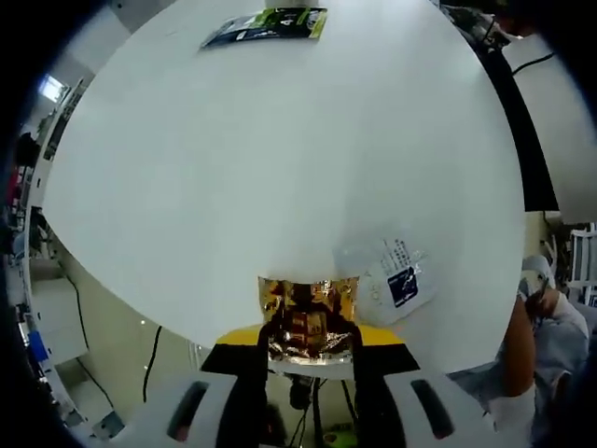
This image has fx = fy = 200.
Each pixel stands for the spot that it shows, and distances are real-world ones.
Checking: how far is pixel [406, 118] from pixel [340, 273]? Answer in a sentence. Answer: The Euclidean distance from pixel [406, 118] to pixel [340, 273] measures 14.0 centimeters.
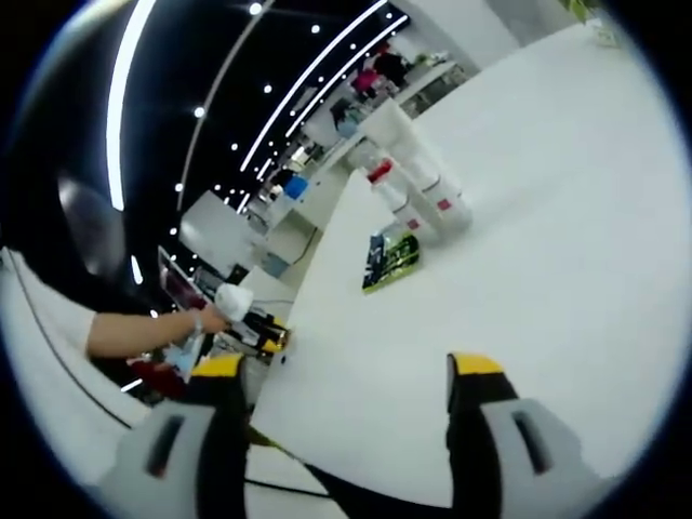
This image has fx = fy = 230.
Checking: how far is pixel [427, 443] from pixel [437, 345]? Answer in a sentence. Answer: The Euclidean distance from pixel [427, 443] to pixel [437, 345] measures 10.2 centimeters.
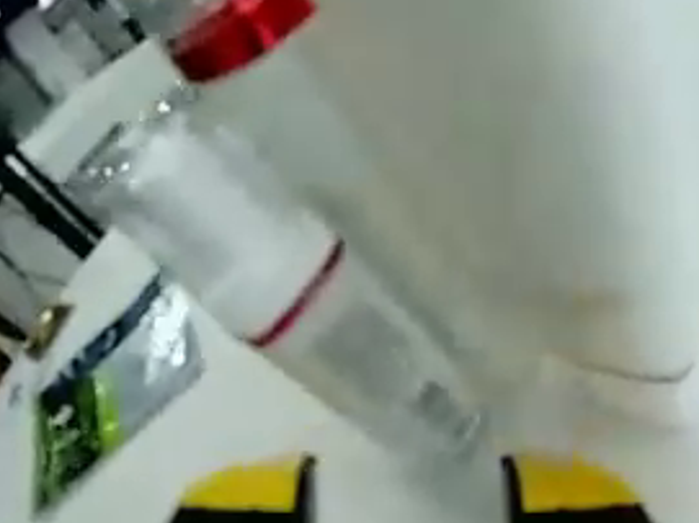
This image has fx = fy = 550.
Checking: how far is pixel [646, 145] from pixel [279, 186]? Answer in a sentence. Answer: The Euclidean distance from pixel [646, 145] to pixel [279, 186] measures 6.2 centimeters.
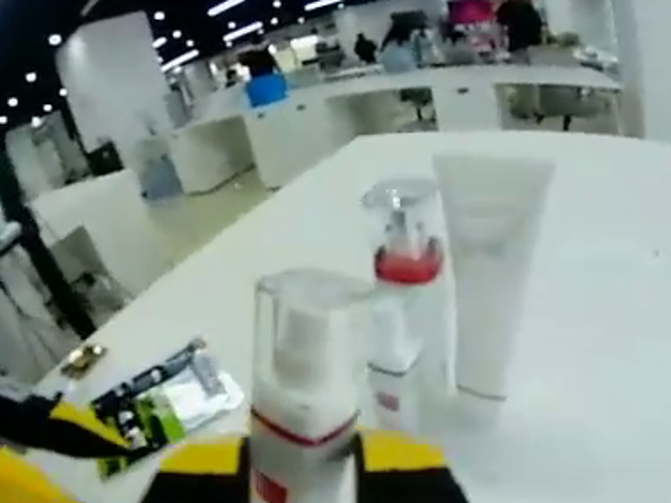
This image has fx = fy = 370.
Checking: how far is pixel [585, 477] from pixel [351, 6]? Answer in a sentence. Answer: The Euclidean distance from pixel [585, 477] to pixel [351, 6] measures 615.0 centimeters.
